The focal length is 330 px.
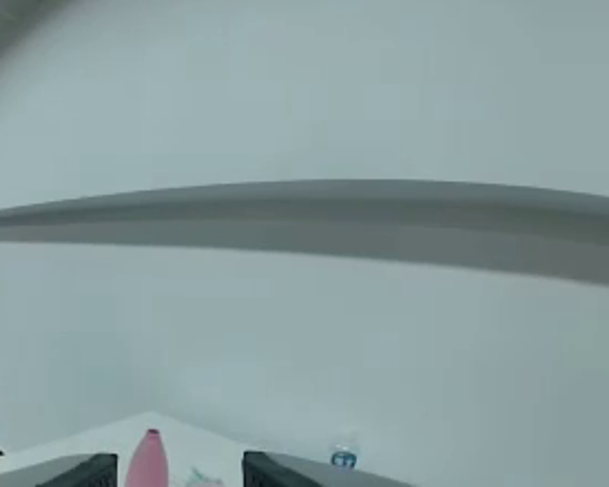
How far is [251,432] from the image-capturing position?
0.911 metres

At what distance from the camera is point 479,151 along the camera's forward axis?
31.74 inches

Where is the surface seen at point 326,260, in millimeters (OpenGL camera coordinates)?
(64, -46, -995)

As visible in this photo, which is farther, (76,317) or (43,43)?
(43,43)

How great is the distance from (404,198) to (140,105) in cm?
95.7

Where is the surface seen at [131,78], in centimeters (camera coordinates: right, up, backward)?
(-64.0, 69.4, -118.6)

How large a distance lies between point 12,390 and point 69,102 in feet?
5.262

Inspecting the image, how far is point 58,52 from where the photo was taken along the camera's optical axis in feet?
4.765

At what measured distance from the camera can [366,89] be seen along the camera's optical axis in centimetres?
91.0

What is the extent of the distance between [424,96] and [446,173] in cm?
21.4

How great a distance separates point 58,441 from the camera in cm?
56.1

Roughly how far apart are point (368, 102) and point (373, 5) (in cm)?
35.3

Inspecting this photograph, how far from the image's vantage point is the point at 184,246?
113.3cm

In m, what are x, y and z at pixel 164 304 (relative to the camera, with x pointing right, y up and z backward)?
(-0.482, -0.212, -1.100)

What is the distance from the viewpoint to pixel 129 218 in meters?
1.238

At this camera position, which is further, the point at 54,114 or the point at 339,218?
the point at 54,114

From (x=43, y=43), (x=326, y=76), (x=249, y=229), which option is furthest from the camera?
(x=43, y=43)

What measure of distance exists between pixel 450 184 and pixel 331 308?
435 millimetres

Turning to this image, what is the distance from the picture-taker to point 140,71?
1.177 metres

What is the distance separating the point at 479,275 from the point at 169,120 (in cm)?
103.6

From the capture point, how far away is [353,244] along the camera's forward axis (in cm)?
98.8

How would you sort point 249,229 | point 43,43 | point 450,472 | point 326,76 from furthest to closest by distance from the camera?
point 43,43, point 249,229, point 326,76, point 450,472

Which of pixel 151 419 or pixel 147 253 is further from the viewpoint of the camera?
pixel 147 253
